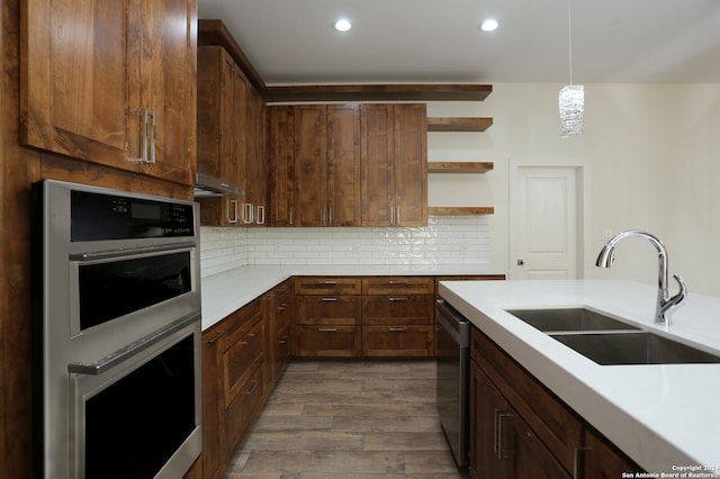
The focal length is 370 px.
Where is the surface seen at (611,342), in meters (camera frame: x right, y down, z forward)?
(0.93, 0.38, 1.38)

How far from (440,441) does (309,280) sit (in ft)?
6.13

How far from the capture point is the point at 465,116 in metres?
4.18

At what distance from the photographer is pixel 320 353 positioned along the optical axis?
3.65m

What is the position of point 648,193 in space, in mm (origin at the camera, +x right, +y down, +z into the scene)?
(3321, -524, 4305)

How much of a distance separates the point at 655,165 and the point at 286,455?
4.86 m

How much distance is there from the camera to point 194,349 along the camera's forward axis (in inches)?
57.7

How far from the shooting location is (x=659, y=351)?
4.16 feet

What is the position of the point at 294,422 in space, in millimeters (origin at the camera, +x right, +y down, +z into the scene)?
(-449, 1247, 2551)

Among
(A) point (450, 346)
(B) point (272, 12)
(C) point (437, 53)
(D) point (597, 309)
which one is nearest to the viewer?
(D) point (597, 309)

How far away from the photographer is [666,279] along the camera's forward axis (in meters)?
1.33

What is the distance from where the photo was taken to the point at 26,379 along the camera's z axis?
31.9 inches

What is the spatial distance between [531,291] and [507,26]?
2266mm

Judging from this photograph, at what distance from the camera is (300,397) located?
293cm

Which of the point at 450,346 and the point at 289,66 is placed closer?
the point at 450,346

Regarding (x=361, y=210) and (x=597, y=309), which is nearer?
(x=597, y=309)

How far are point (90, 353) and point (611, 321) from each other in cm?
178

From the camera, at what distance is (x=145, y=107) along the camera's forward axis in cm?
118

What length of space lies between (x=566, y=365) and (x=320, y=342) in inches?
116

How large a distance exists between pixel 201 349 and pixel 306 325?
2099mm

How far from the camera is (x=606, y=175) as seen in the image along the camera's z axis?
14.0ft

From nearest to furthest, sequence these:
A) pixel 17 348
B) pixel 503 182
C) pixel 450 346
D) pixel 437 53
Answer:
pixel 17 348 → pixel 450 346 → pixel 437 53 → pixel 503 182

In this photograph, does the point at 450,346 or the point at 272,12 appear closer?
the point at 450,346
